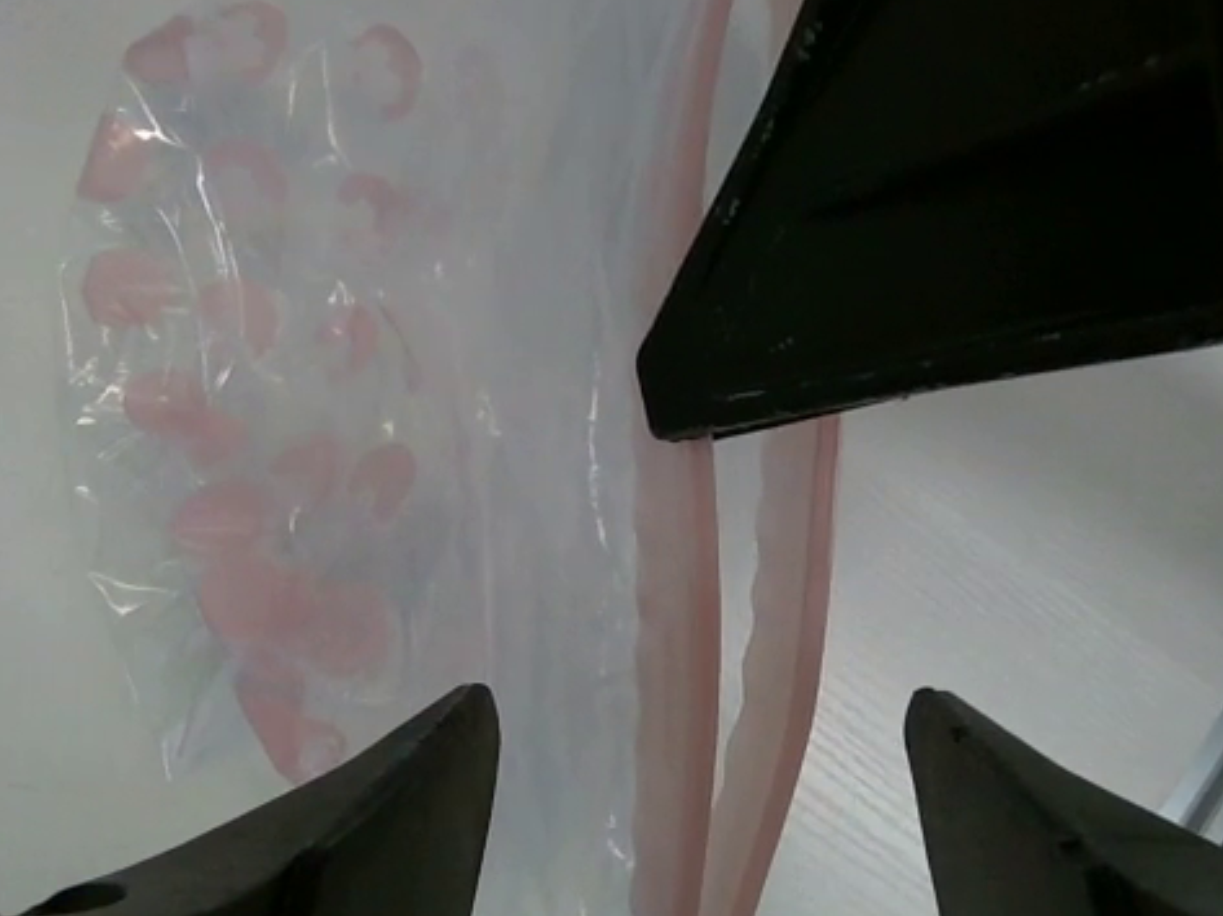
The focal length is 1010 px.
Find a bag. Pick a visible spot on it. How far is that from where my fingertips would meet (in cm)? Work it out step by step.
Where the fingertips would meet: at (709, 720), depth ≈ 14.9 cm
Bag: at (389, 192), depth ≈ 34.7 cm
Ahead = object depth − fingertip depth = 34.7 − 14.9 = 19.8 cm
Right of the fingertips ≈ -11.3 cm
Down from the fingertips ≈ -15.6 cm
Straight-line distance = √(ahead² + right² + down²) = √(19.8² + (-11.3)² + (-15.6)²) = 27.6 cm
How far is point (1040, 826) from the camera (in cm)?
9.5
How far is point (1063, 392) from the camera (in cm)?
36.1
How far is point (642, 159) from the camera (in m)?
0.355
